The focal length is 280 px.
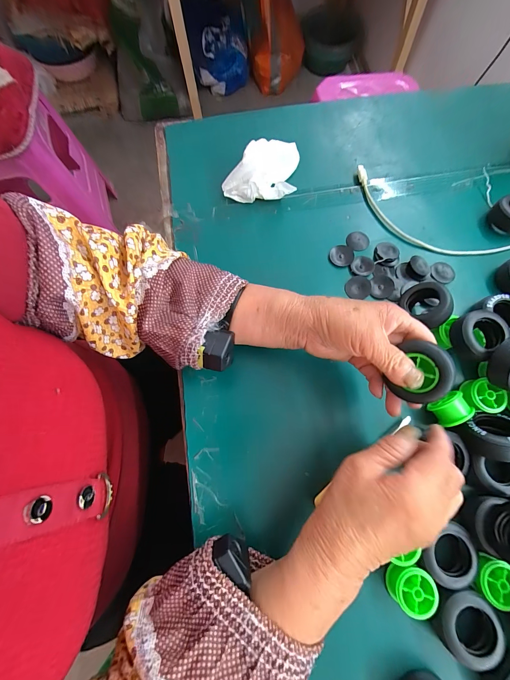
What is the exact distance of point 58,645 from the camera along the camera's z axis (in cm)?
16.5

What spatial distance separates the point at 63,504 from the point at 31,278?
0.509ft

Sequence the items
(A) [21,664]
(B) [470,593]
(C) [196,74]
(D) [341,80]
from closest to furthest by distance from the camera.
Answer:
(A) [21,664] → (B) [470,593] → (D) [341,80] → (C) [196,74]

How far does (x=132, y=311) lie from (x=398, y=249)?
306 mm

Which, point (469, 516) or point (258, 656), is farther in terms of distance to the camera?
point (469, 516)

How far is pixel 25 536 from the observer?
0.524ft

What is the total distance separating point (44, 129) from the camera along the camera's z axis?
2.627ft

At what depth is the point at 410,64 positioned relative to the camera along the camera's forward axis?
43.49 inches

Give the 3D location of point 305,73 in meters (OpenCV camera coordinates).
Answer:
(0.213, -1.134, 1.181)

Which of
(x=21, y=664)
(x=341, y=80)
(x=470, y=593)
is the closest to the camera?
(x=21, y=664)

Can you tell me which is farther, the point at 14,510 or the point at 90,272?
the point at 90,272

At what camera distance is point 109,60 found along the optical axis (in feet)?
3.505

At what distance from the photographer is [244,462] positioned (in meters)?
0.274

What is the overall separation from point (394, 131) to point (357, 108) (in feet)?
0.213

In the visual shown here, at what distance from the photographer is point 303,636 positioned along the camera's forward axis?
183 millimetres

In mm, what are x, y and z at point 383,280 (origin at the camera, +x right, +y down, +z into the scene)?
(151, -70, 326)

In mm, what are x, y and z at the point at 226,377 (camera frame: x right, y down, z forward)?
(-30, 40, 295)

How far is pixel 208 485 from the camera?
26.4 centimetres

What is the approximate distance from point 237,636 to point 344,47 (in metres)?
1.773

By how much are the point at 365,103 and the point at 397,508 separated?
1.674 feet

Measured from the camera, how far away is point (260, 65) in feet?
3.685

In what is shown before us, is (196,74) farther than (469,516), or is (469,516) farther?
(196,74)
